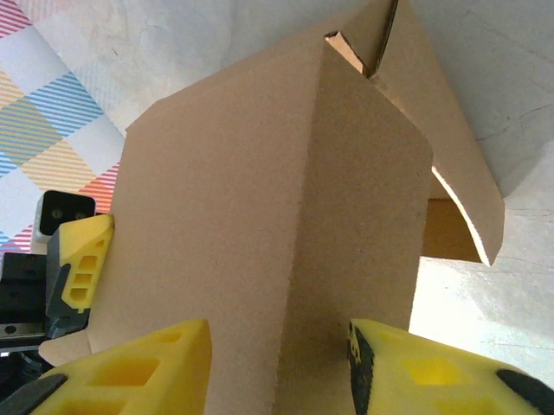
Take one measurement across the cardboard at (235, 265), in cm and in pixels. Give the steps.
Real size ≈ 30.0 cm
Endpoints: (45, 357), (478, 150)
Size in the image = √((478 − 45)² + (357 − 150)²) = 480 px
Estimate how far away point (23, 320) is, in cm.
23.0
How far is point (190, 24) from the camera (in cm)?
27.0
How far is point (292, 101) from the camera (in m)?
0.101
